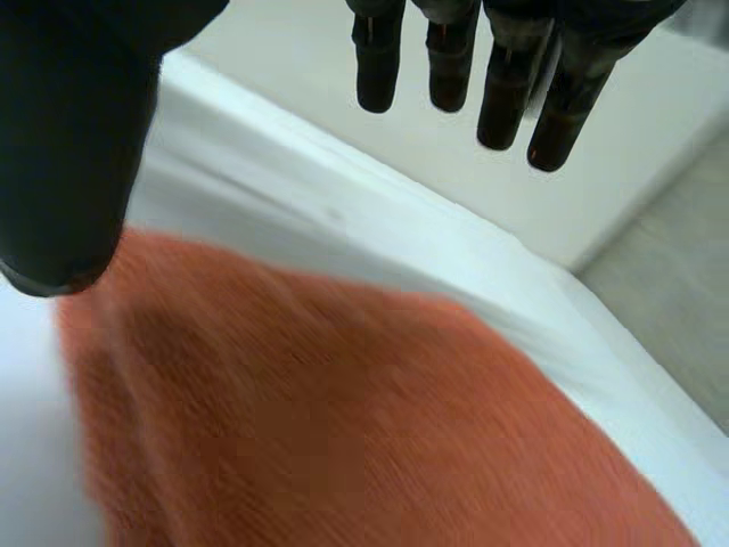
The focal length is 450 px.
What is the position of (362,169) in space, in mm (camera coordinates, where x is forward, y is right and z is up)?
(563, 3, 126)

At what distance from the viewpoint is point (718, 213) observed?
681 mm

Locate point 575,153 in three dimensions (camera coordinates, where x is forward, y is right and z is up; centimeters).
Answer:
(69.0, 33.3, 18.0)

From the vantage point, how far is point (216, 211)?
11.85 inches

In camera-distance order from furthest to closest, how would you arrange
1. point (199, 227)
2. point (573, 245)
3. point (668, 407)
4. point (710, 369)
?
1. point (573, 245)
2. point (710, 369)
3. point (668, 407)
4. point (199, 227)

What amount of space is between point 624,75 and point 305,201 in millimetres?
530

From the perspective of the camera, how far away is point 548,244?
78.2 centimetres

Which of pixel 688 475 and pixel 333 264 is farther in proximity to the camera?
pixel 688 475

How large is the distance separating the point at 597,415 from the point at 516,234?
42.8 cm

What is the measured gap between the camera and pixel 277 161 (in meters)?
0.43

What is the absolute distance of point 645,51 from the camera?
611 mm

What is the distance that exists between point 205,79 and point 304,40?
0.427 ft

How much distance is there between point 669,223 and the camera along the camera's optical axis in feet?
2.43

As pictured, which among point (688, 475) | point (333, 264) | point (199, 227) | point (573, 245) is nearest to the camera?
point (199, 227)

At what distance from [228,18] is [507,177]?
446 mm

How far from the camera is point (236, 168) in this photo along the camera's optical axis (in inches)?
14.52

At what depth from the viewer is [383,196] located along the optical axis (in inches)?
20.40

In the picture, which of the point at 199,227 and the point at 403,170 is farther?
the point at 403,170

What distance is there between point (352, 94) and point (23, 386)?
1.743ft

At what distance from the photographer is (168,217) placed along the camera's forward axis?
270 mm

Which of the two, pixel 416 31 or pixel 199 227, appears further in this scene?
pixel 416 31

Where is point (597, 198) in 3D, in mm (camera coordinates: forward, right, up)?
(747, 397, 119)

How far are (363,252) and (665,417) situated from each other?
0.39 m
